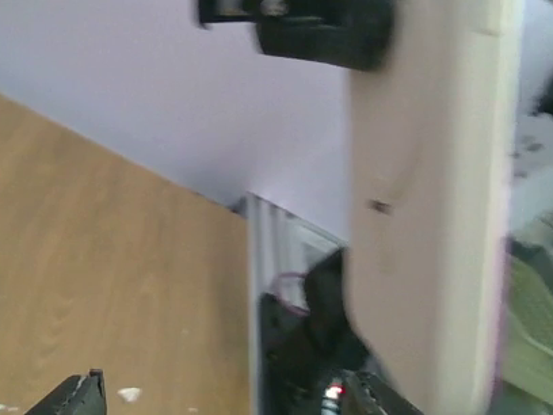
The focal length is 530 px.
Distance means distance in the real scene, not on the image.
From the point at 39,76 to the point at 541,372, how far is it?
31.84 inches

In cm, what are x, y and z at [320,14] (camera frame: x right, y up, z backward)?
(1.4, 6.1, -17.1)

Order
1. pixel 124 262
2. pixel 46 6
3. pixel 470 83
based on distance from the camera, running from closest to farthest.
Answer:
pixel 470 83
pixel 124 262
pixel 46 6

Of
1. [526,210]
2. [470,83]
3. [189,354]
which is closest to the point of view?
[470,83]

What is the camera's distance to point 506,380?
81.1 centimetres

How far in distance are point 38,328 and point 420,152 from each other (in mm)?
391

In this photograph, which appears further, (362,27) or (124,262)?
(124,262)

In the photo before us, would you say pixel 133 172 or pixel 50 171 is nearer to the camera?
pixel 50 171

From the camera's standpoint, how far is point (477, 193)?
0.347ft

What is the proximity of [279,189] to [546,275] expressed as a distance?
0.582m

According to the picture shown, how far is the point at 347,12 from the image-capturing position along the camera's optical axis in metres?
0.140

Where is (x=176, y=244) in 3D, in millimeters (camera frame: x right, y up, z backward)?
(-116, -43, -609)

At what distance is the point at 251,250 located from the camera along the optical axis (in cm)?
69.1

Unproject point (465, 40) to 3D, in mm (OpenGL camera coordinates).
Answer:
(35, 31, -103)

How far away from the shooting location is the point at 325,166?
0.779 metres

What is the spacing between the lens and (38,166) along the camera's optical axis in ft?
1.838

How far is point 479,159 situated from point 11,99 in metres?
0.699

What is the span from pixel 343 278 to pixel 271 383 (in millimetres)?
135

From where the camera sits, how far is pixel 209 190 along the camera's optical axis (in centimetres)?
78.5

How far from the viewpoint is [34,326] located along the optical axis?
1.366ft

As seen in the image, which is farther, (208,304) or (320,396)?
(208,304)

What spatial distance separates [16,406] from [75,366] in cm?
5.9

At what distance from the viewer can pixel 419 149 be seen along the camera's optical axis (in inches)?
4.67
